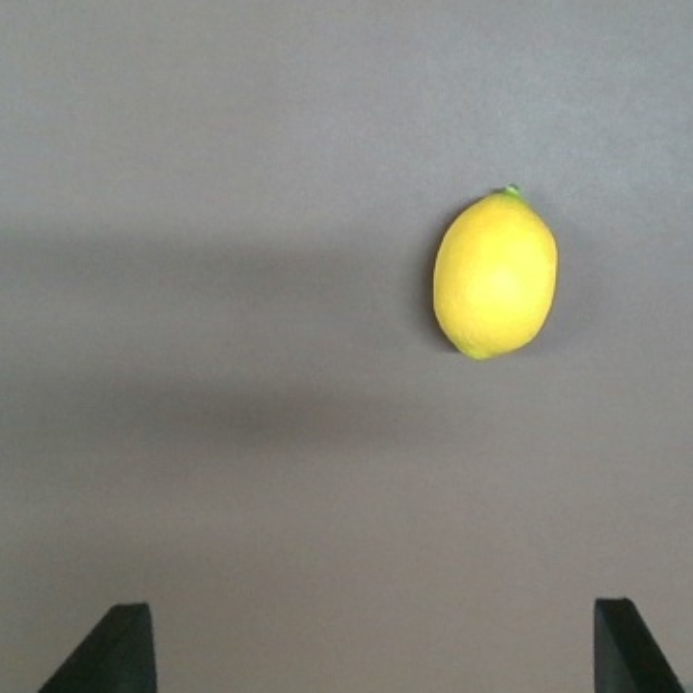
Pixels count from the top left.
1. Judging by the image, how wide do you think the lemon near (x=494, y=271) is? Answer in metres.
I'd estimate 0.073 metres.
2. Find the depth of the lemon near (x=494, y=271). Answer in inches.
That's 14.7 inches.
